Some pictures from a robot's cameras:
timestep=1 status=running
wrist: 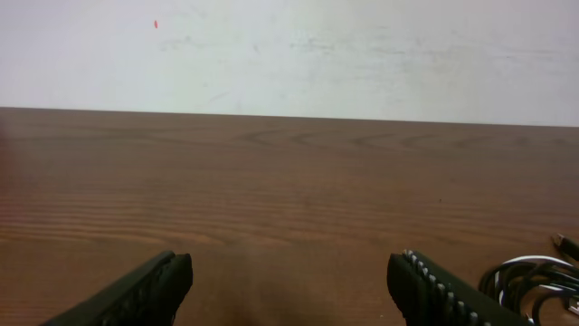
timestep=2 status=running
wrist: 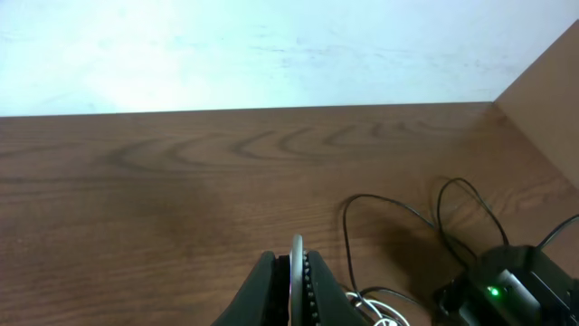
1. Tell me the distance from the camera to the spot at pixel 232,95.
22.7 inches
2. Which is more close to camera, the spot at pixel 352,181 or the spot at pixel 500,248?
The spot at pixel 500,248
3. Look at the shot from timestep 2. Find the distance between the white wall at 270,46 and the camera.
20.2 inches
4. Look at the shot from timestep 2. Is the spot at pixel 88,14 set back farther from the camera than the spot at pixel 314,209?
No
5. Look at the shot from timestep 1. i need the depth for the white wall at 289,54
22.1 inches
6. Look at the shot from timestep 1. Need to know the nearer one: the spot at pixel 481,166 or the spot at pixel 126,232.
The spot at pixel 126,232
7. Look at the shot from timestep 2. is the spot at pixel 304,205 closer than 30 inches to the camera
Yes
